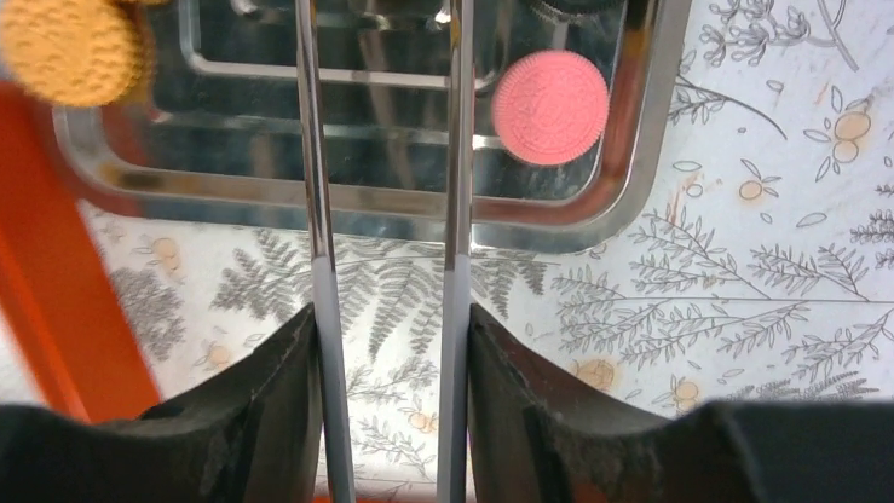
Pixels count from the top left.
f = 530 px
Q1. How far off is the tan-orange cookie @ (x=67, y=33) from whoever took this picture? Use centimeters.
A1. 20.4 centimeters

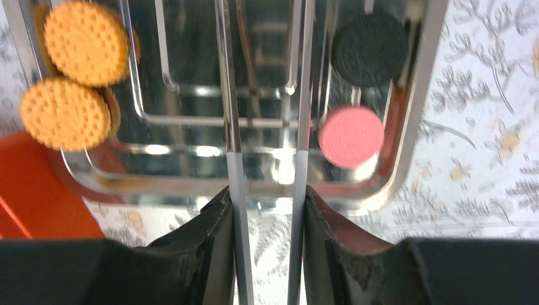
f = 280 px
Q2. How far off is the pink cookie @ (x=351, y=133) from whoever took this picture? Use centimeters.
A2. 19.2 centimeters

